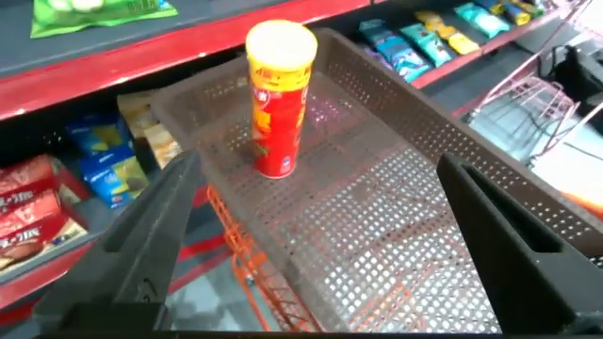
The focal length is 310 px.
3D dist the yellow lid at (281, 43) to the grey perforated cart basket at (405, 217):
0.297 m
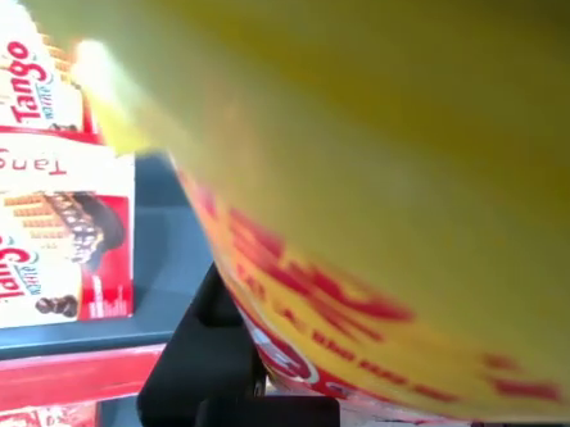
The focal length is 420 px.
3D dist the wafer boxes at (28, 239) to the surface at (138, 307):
0.114 m
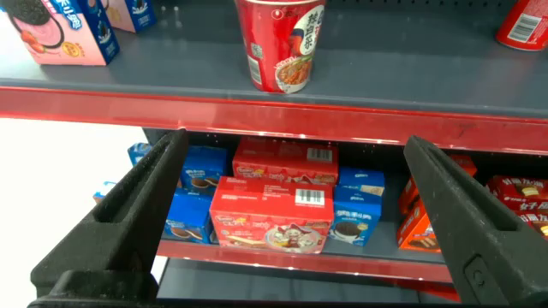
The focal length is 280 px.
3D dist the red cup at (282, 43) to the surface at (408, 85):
0.174 m
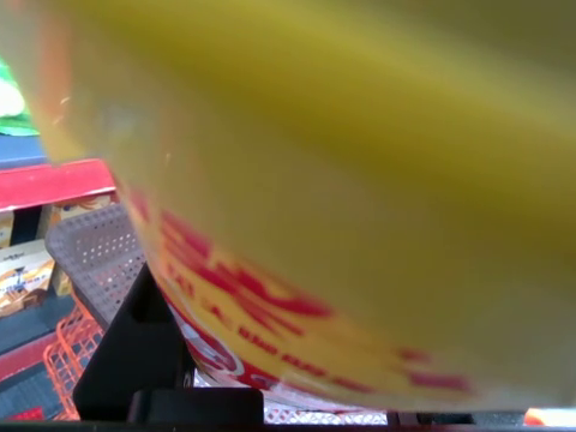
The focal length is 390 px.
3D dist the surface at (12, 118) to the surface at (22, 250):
0.294 m
